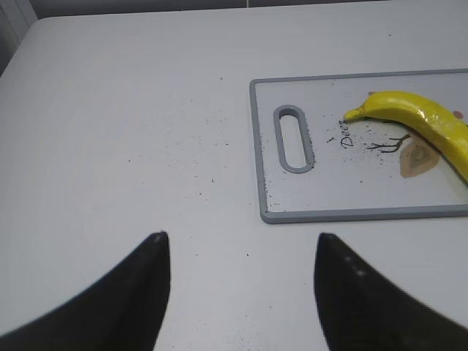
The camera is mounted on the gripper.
(1) Starting at the gripper's fingertips, how far do you go along each camera axis (x right, y down, z forward) to get to the banana? Answer in inches as x, y, z.
Solution: (8.0, -3.7, 11.6)
